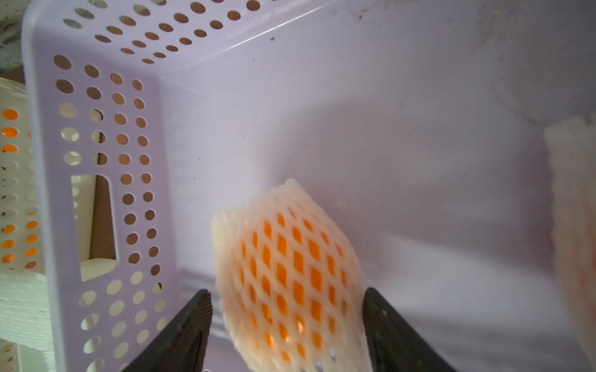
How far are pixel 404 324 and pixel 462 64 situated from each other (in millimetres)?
109

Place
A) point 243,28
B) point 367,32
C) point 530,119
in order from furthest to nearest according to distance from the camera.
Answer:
point 243,28 → point 367,32 → point 530,119

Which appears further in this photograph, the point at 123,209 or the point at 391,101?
the point at 123,209

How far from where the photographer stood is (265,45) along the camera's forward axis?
13.5 centimetres

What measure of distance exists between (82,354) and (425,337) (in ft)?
0.682

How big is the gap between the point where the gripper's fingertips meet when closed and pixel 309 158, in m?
0.076

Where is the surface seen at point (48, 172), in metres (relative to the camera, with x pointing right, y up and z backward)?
(-0.144, 0.006, -0.125)

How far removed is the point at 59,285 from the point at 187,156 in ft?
0.356

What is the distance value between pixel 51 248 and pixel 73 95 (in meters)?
0.090

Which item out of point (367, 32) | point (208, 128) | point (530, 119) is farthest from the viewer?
point (208, 128)

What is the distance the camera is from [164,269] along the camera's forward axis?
0.181 m

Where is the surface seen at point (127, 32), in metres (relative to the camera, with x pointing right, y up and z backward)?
(-0.104, 0.091, -0.135)

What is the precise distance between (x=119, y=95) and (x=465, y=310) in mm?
253

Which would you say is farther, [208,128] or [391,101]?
[208,128]

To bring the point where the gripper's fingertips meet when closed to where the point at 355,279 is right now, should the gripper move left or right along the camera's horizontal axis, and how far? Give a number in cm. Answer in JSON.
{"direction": "right", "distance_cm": 2.8}

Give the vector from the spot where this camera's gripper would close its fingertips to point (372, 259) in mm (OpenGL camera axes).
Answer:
(49, 8, -27)

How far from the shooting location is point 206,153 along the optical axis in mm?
168

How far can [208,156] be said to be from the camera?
16.8 cm

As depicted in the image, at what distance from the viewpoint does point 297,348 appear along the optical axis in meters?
0.080

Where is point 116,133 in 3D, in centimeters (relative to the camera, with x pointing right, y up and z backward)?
(-12.7, 3.4, -15.5)

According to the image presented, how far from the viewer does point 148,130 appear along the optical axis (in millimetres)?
173

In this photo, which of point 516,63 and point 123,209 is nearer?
point 516,63

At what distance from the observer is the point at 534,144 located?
0.294 ft

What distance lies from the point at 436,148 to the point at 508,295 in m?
0.071

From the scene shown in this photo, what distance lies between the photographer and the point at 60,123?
0.130 meters

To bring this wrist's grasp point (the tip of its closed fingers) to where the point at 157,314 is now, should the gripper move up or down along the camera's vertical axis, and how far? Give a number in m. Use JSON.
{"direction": "down", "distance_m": 0.052}

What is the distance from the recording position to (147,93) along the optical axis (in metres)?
0.171
